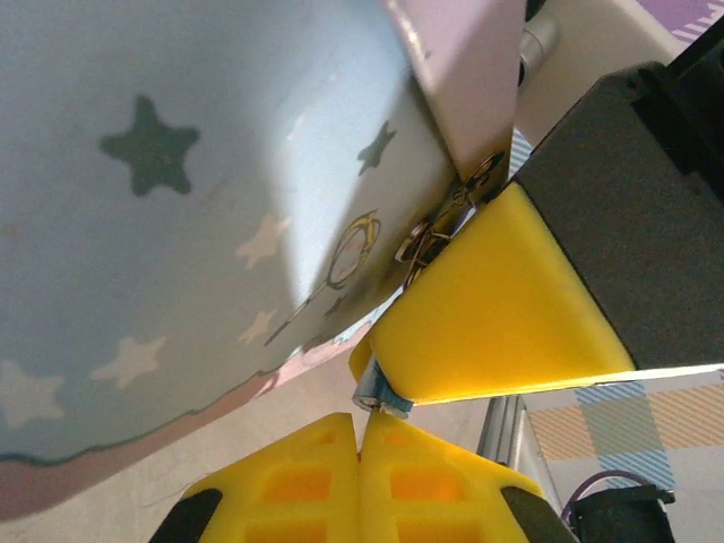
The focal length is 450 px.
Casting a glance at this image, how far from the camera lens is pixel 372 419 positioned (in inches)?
3.44

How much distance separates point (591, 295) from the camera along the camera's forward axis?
7.0 centimetres

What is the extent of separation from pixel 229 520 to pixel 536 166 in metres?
0.069

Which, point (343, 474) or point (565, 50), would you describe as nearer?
point (343, 474)

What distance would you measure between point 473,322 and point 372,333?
0.022 m

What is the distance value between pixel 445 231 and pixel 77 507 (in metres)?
0.133

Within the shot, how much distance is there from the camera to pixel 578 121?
2.80 inches

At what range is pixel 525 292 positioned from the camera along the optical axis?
0.236 feet

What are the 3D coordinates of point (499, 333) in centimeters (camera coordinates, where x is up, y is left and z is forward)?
(-1.0, -2.4, 7.3)

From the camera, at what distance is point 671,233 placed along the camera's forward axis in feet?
0.226

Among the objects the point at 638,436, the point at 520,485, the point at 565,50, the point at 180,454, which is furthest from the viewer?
the point at 638,436

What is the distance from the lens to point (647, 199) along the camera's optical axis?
2.74 inches

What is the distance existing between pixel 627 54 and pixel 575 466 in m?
0.715

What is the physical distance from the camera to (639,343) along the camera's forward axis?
2.67 inches

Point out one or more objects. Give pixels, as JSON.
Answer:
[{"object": "pale blue tin", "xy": [204, 170]}]

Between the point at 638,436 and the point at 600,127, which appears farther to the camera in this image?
the point at 638,436

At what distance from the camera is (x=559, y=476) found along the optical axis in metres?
0.691

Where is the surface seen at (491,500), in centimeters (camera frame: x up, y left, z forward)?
(-3.1, -1.9, 6.0)
